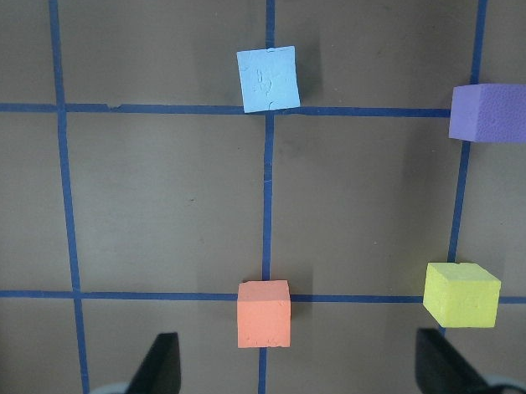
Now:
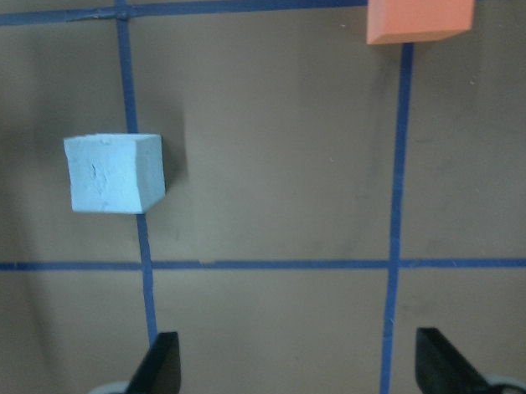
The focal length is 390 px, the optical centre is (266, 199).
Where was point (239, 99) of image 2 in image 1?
out of view
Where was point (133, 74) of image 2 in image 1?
out of view
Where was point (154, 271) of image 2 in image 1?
[68, 114]
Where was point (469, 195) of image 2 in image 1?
[327, 50]
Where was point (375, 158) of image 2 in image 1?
[252, 15]
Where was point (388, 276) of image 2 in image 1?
[265, 121]
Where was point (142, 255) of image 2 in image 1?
[57, 97]
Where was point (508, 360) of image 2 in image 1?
[366, 200]
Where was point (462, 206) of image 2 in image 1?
[322, 59]
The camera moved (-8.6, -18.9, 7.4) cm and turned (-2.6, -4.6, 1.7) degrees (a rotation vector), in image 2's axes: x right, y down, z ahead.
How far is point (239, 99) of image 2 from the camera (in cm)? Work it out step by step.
Match in image 1: out of view, so can't triangulate
Estimated depth ≈ 34.7 cm
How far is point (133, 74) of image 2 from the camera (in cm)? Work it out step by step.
Match in image 1: out of view, so can't triangulate
Estimated depth ≈ 34.7 cm
